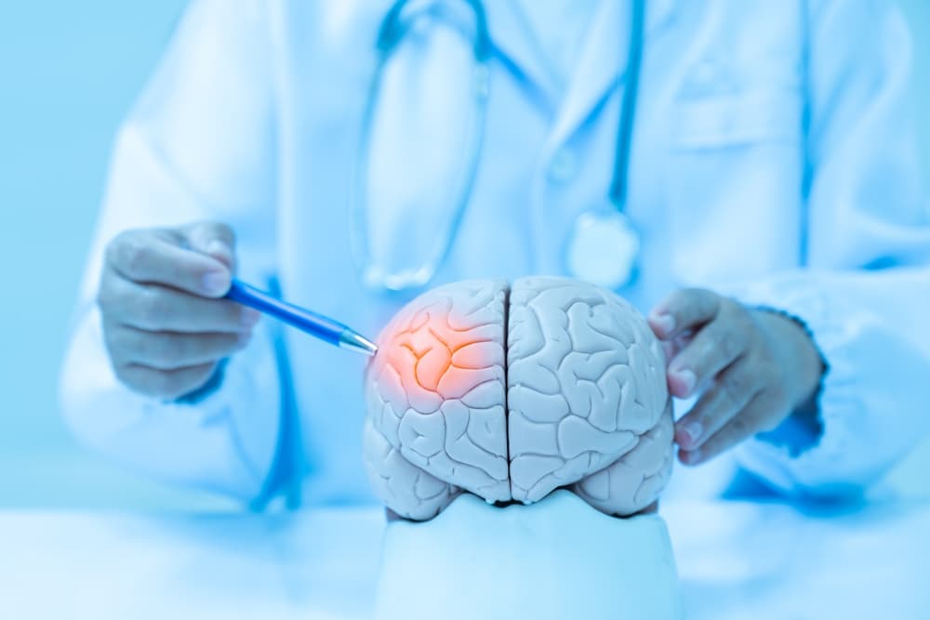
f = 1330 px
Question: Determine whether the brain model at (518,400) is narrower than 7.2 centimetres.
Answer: Nope

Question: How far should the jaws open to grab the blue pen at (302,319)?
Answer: 1.0 centimetres

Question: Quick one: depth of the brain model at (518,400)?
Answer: 57.6 centimetres

